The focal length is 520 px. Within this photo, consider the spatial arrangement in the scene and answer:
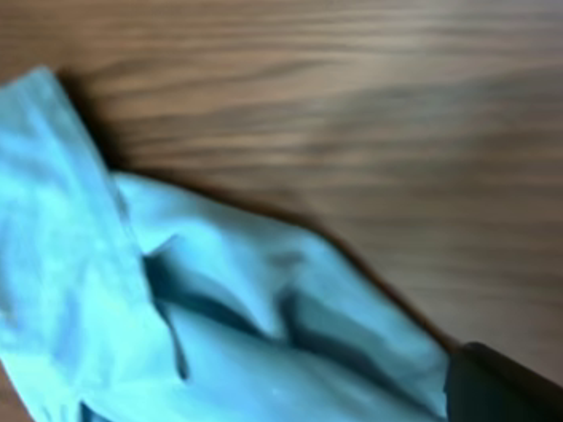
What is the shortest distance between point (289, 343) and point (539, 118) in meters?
0.12

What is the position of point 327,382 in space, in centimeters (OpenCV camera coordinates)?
(1.6, 6.4, 20.1)

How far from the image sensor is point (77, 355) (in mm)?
221

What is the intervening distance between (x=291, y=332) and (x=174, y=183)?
0.08 m

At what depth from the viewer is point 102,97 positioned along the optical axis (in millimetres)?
221

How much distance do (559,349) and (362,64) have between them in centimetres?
11.5

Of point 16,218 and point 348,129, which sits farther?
point 16,218

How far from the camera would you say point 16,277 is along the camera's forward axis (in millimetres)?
215

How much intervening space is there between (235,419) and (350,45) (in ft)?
0.48

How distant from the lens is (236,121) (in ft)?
0.66

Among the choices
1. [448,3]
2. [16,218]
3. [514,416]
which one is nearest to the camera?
[514,416]

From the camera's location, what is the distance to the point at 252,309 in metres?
0.20

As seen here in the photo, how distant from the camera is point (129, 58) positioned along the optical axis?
0.693ft

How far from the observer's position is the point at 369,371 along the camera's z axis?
0.20 meters

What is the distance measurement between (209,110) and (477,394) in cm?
14.7

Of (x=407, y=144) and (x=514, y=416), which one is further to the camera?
(x=407, y=144)

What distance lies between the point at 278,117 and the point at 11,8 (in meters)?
0.14

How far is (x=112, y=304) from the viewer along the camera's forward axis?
0.695 ft

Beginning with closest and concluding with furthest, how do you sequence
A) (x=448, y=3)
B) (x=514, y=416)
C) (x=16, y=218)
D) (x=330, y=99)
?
(x=514, y=416) < (x=448, y=3) < (x=330, y=99) < (x=16, y=218)

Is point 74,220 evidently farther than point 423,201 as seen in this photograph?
Yes

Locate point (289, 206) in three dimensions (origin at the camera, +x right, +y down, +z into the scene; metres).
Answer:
(0.003, -0.002, 0.204)

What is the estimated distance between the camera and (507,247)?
0.18 metres

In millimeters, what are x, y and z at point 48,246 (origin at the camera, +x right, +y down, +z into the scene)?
(-99, 15, 211)
